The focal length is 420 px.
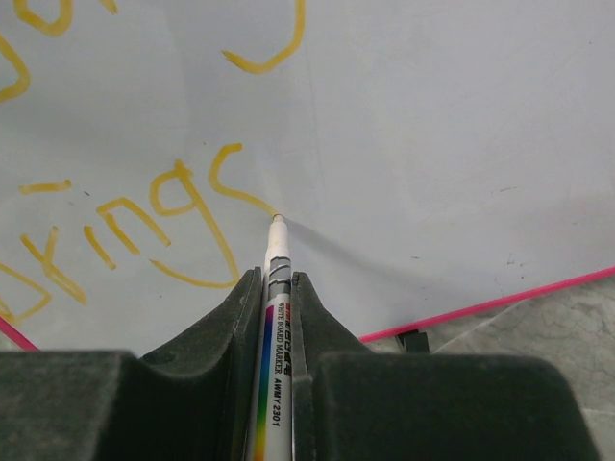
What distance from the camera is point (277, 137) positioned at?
6.28 inches

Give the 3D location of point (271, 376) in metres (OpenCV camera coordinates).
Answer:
(-0.009, 0.035, 0.101)

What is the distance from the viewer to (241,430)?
8.5cm

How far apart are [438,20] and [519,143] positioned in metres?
0.062

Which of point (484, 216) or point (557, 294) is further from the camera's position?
point (557, 294)

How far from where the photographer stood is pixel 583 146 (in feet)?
0.562

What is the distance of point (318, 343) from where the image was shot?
85 mm

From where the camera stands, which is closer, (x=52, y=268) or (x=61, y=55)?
(x=61, y=55)

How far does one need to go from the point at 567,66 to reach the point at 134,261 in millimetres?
194

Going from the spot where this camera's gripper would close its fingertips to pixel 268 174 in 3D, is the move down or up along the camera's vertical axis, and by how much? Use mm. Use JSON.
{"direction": "up", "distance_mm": 41}

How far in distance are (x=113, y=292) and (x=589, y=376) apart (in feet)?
0.909

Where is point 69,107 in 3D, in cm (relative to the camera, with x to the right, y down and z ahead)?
(-8.6, -4.4, 14.6)

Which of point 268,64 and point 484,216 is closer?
point 268,64

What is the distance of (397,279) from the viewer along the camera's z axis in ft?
0.699

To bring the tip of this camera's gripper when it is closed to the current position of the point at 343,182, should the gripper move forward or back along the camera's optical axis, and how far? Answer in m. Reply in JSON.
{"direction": "forward", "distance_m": 0.026}

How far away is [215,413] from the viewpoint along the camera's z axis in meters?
0.061

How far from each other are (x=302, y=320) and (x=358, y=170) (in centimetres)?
8.9

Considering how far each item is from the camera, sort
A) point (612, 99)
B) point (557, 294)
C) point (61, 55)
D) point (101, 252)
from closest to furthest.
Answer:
point (61, 55)
point (612, 99)
point (101, 252)
point (557, 294)

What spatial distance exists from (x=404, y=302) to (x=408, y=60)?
0.416 feet

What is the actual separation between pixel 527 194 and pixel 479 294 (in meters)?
0.065

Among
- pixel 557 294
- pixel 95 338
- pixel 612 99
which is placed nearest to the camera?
pixel 612 99

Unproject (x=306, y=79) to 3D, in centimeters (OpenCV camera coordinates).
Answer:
(-0.1, -5.3, 14.6)

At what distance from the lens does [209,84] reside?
0.145 meters

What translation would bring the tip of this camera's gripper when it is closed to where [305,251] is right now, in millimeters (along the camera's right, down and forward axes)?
(9, -8, 48)

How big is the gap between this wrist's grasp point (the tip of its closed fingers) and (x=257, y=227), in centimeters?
4.3

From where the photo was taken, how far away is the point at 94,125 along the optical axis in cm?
15.1

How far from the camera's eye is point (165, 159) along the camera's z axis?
0.162 meters
